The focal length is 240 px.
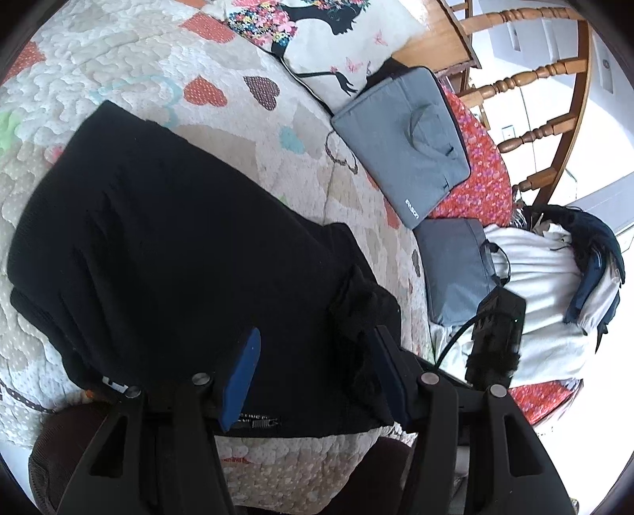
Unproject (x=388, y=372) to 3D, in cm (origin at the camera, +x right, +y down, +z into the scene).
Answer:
(2.8, 4.1, 8.4)

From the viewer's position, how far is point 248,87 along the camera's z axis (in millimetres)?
275

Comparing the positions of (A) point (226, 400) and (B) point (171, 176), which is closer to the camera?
(A) point (226, 400)

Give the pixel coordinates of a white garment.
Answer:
[543, 300]

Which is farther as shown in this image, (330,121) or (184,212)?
(330,121)

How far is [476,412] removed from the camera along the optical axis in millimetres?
58

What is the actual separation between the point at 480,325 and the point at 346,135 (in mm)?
445

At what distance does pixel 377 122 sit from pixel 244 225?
445 millimetres

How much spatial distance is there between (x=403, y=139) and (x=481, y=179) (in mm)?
342

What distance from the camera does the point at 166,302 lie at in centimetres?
12.5

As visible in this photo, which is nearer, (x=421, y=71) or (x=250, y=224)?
(x=250, y=224)

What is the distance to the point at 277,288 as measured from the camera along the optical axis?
0.633 feet

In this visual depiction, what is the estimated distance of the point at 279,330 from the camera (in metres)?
0.19

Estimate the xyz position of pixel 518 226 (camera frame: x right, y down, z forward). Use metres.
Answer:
(0.841, -0.165, 0.738)

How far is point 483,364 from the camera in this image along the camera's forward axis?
141 millimetres

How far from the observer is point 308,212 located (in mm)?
299

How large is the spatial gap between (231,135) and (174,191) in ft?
0.46

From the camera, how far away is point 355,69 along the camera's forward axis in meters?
0.37
